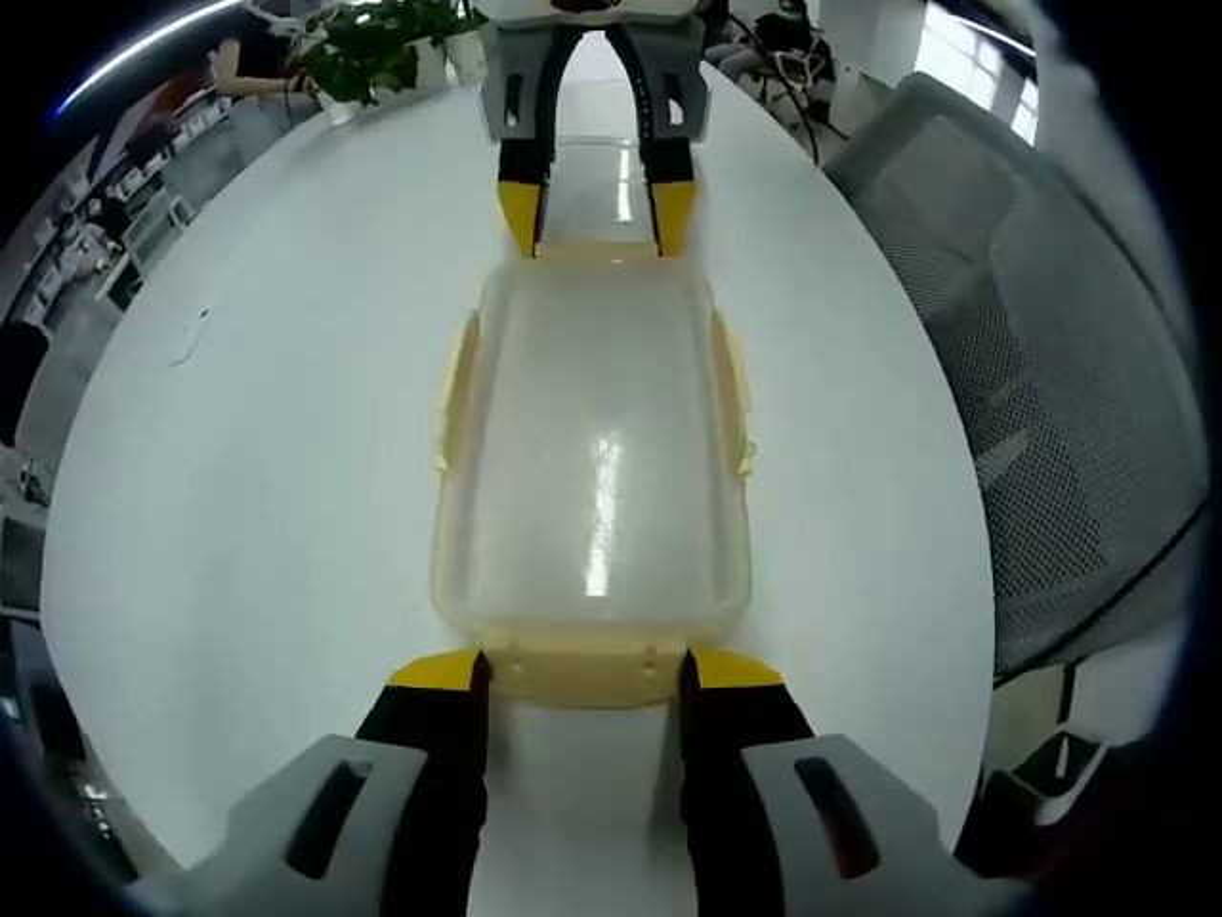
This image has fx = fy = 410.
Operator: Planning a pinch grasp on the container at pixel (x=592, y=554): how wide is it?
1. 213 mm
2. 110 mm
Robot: 2
